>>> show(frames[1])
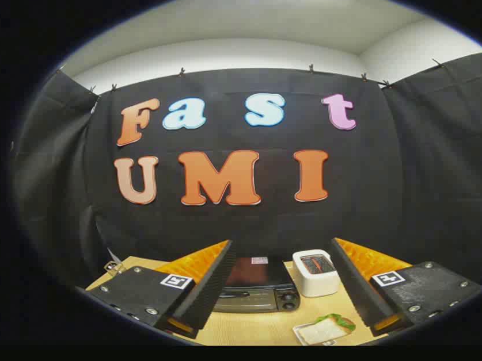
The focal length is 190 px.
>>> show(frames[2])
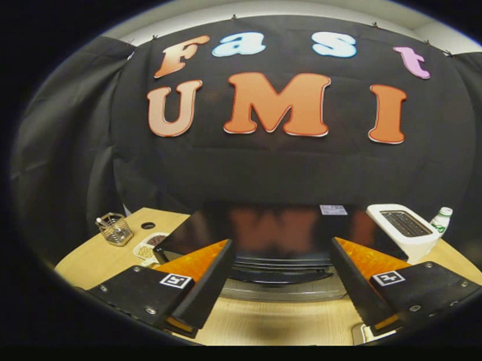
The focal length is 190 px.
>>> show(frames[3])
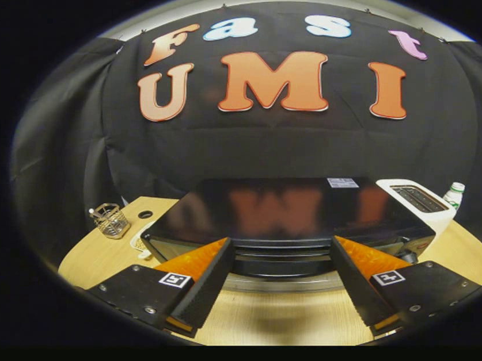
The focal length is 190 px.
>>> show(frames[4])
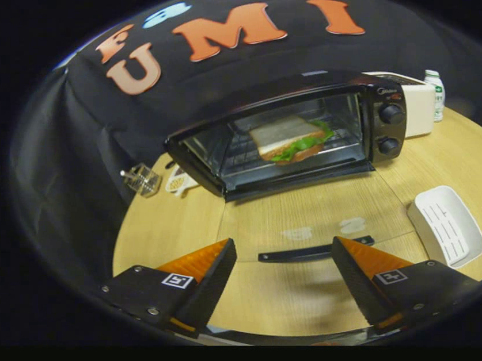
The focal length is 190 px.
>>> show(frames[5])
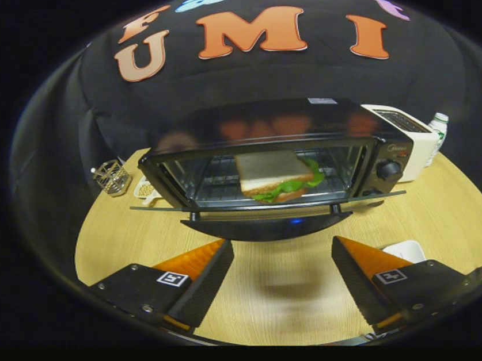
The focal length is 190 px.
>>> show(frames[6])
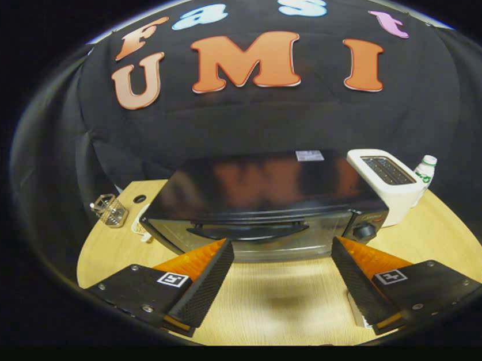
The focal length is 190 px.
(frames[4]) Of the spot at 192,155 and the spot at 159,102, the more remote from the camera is the spot at 159,102.
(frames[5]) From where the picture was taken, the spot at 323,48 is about 452 mm away.
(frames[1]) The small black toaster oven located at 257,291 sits 385 mm from the camera.
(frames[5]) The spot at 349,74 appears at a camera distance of 500 mm.
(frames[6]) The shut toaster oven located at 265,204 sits 237 mm from the camera.
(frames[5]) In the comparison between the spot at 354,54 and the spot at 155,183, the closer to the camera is the spot at 155,183.
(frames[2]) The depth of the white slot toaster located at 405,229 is 266 mm.
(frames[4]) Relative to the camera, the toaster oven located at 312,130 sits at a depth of 271 mm.
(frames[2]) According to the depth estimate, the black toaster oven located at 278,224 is 298 mm from the camera.
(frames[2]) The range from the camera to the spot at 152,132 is 851 mm.
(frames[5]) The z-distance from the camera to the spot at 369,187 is 229 mm.
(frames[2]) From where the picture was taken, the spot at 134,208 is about 1017 mm away.
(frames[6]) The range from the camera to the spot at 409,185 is 256 mm.
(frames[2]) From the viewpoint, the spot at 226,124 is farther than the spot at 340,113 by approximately 140 mm.
